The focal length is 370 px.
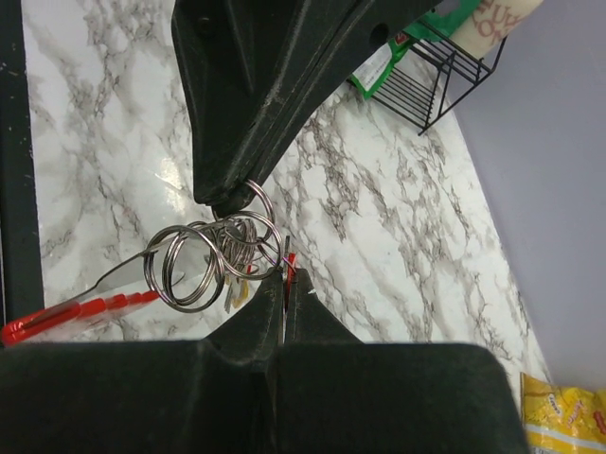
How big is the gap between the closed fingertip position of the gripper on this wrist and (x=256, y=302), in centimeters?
4.3

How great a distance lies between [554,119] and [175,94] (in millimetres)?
585

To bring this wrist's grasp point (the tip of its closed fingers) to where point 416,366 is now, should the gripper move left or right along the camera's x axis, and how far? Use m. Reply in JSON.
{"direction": "right", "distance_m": 0.016}

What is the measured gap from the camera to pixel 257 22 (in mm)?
126

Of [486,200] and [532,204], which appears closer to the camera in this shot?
[532,204]

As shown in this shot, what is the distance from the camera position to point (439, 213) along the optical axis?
2.125ft

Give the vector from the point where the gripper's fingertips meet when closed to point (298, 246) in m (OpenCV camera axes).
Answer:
(-0.004, 0.005, 0.378)

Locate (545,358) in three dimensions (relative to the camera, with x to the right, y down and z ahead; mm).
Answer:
(418, 226, 638)

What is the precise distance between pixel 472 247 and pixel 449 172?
144 mm

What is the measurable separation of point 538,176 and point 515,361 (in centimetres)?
31.3

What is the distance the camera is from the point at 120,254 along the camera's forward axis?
1.437 ft

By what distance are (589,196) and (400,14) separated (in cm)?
58.2

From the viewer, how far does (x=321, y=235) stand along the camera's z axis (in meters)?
0.547

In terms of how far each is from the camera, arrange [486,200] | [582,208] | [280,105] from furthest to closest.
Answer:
[486,200] → [582,208] → [280,105]

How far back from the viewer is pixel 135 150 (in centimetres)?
48.1

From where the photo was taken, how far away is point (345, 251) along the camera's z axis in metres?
0.554

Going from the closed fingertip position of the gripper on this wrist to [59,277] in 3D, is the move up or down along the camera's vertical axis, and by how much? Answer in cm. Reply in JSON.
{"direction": "down", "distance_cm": 3.4}

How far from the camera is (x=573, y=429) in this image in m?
0.555

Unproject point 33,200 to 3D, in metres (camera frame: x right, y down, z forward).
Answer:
(-0.312, -0.033, 0.422)

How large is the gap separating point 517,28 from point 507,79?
0.264 ft

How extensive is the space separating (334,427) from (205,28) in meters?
0.145

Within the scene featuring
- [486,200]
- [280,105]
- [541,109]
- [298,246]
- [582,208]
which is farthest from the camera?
[486,200]

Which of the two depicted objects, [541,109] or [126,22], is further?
[541,109]

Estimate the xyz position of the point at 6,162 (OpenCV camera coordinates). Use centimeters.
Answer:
(-34.5, -7.7, 42.3)

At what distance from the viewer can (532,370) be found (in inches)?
24.41

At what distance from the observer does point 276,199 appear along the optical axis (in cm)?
53.8

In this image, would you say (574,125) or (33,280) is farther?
(574,125)
